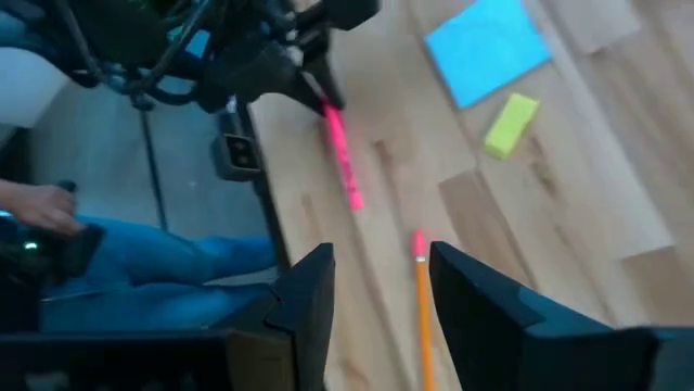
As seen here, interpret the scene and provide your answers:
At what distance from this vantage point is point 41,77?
295.5 cm

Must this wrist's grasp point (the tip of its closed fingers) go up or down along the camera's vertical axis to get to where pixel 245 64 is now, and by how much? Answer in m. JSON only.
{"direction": "up", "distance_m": 0.110}

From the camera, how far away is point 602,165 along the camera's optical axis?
249 mm

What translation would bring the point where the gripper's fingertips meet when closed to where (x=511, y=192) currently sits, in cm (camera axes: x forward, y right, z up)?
(17.0, 11.4, 2.2)

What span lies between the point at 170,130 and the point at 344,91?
201.1 centimetres

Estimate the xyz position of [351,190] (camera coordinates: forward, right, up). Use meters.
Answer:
(0.354, -0.003, 0.007)

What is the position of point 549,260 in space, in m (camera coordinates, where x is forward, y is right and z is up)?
(0.263, 0.146, -0.047)

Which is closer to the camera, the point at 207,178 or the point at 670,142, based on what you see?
the point at 670,142

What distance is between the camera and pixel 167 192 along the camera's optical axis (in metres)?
2.024

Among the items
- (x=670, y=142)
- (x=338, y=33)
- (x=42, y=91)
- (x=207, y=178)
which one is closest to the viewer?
(x=670, y=142)

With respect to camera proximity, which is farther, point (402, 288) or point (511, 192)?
point (402, 288)

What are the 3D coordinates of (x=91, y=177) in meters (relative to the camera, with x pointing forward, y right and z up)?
(2.539, -1.922, 0.144)

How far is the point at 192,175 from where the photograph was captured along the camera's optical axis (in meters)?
1.910

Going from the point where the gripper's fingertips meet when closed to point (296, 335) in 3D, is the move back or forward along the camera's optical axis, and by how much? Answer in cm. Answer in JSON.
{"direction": "back", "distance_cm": 5.0}

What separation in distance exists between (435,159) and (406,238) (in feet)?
0.250

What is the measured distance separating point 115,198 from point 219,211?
42.88 inches

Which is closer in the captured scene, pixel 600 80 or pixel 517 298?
pixel 517 298

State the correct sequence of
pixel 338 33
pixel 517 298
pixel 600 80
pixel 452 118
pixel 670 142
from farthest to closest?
pixel 338 33
pixel 452 118
pixel 600 80
pixel 670 142
pixel 517 298

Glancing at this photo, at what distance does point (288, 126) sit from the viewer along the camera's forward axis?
0.402 metres

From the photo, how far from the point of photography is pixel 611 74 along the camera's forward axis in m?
0.249

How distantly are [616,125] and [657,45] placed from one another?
57 mm

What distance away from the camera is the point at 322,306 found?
8.1cm

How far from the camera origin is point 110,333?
0.115 feet

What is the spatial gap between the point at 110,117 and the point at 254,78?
2.786 metres

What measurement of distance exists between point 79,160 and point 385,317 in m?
3.188

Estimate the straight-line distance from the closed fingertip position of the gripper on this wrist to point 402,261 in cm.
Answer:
22.0

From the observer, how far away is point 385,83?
34.1cm
